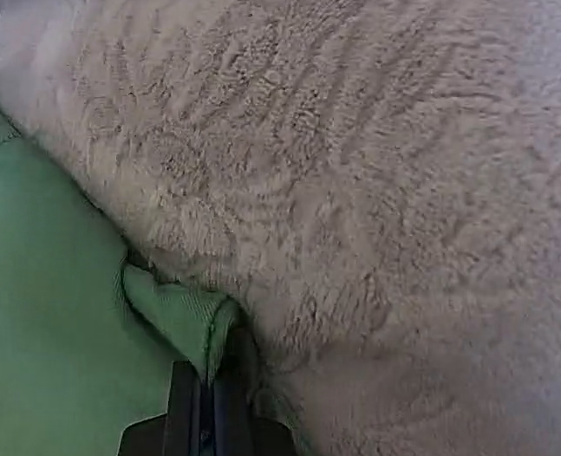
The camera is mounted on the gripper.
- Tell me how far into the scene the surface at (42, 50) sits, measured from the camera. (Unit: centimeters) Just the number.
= 15.5
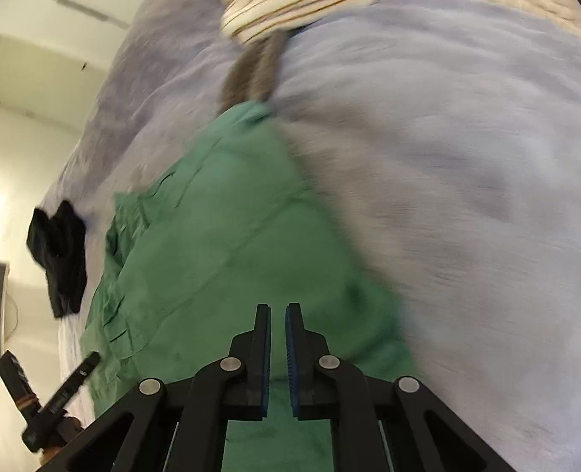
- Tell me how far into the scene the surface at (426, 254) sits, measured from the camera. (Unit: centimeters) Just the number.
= 12.7
